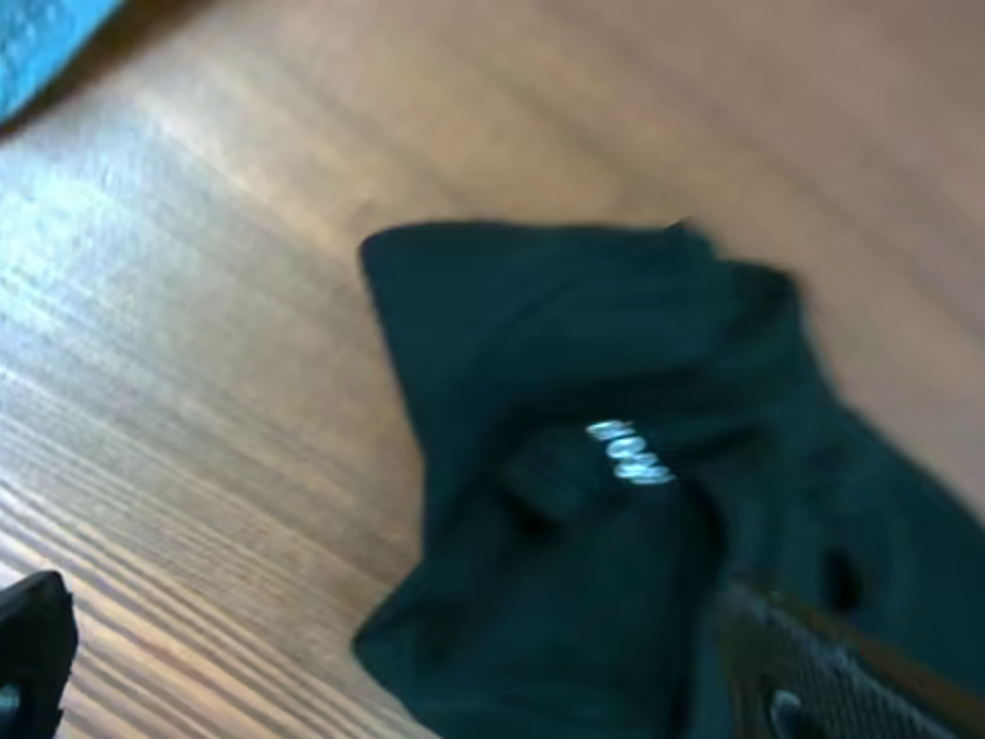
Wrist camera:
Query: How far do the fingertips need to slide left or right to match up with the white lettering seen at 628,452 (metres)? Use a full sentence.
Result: The left/right displacement of the white lettering seen at 628,452 relative to the tool tip is 0.086 m to the right.
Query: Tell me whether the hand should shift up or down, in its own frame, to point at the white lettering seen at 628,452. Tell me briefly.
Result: Shift down.
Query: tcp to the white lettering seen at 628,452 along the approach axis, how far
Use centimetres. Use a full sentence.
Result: The fingertips would come level with the white lettering seen at 628,452 after a forward move of 14.2 cm.
